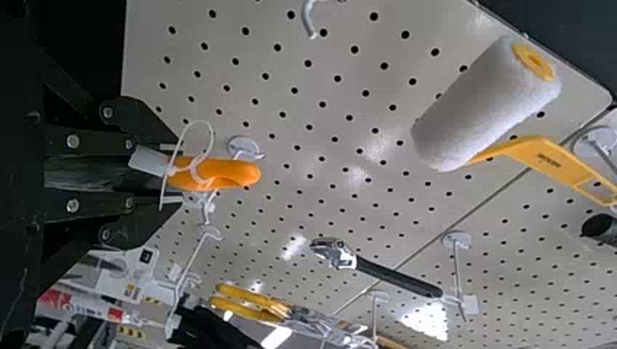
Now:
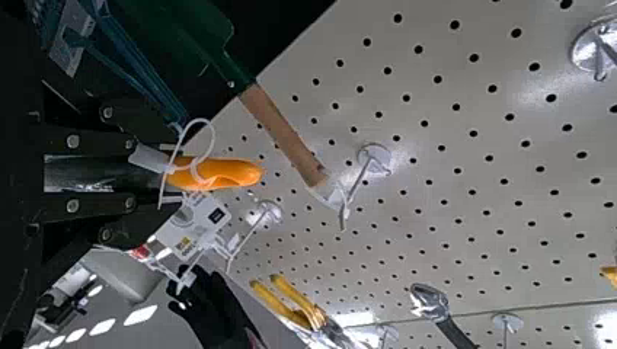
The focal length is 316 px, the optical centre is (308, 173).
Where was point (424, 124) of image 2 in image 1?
[256, 101]
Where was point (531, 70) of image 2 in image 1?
[292, 17]
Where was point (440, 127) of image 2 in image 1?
[268, 98]
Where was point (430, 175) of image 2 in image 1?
[293, 141]
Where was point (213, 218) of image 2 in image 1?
[144, 260]
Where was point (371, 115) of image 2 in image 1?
[214, 114]
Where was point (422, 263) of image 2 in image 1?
[351, 220]
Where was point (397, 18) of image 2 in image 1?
[174, 29]
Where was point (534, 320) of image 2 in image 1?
[476, 227]
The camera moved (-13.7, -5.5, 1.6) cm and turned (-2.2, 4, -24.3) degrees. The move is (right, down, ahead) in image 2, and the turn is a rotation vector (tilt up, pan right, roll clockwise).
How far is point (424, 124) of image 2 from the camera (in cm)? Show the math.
In image 1: (256, 101)
Lens distortion: small
Without the rotation = (256, 101) rotated by (2.2, -4, 24.3) degrees = (271, 68)
Parallax in x = 271 - 424 = -153 px
Pixels from centre = 271 - 308 = -37 px
Depth = (focal length * move right - pixels from centre * move ahead) / parallax = (316 * (-13.7) - (-37) * 1.6) / (-153) = (-4329.2 - (-59.2)) / (-153) = -4270 / (-153) = 27.9 cm
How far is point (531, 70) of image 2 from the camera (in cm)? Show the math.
In image 1: (292, 17)
Lens distortion: small
Without the rotation = (292, 17) rotated by (2.2, -4, 24.3) degrees = (340, 5)
Parallax in x = 340 - 531 = -191 px
Pixels from centre = 340 - 308 = 32 px
Depth = (focal length * move right - pixels from centre * move ahead) / parallax = (316 * (-13.7) - 32 * 1.6) / (-191) = (-4329.2 - 51.2) / (-191) = -4380.4 / (-191) = 22.9 cm
